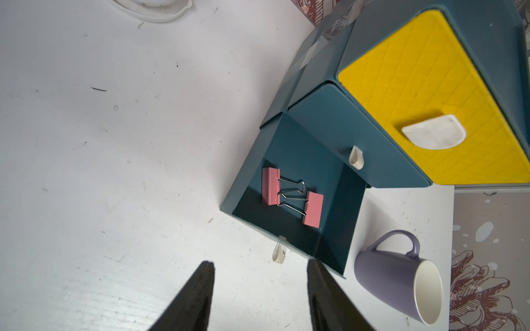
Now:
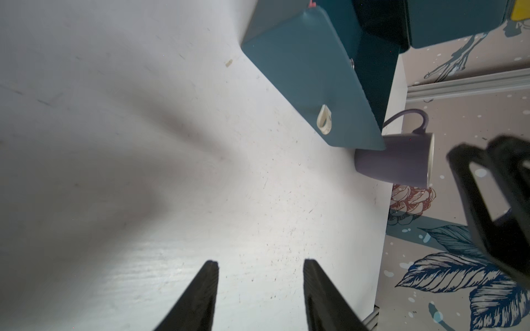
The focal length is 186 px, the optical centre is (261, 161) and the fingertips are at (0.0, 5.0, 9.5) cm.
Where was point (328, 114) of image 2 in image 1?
[283, 248]
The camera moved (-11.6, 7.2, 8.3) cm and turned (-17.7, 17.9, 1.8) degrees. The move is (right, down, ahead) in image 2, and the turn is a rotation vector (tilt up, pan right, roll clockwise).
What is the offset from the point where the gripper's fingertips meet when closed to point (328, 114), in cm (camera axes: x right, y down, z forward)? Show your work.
In image 1: (283, 248)
Lens distortion: small
Without the rotation = (283, 248) rotated by (17.7, -17.9, -1.8) degrees = (226, 185)
Disparity in x = 226 - 328 = -102 px
Pixels from centre = 226 - 261 = -35 px
Depth = (focal length × move right - pixels from centre × move ahead) / disparity = (186 × (-11.6) - (-35) × 8.3) / (-102) = (-2157.6 - (-290.5)) / (-102) = -1867.1 / (-102) = 18.3 cm
Right of the camera ≈ 6.6 cm
Down from the camera ≈ -4.4 cm
From the fingertips = (right, down, depth) - fingertips = (6.6, -4.4, 18.3) - (0.0, 5.0, 9.5) = (6.6, -9.4, 8.8) cm
Would the fingertips close on that exact spot? no
